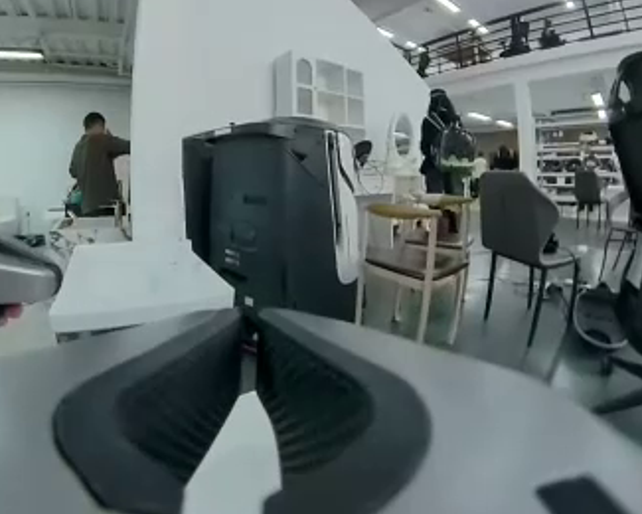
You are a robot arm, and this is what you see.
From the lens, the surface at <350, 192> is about 1.474 m away.
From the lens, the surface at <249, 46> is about 2.089 m away.
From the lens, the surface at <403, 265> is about 1.316 m away.
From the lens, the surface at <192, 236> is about 1.491 m away.
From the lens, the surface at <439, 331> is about 1.611 m away.
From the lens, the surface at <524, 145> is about 4.495 m away.
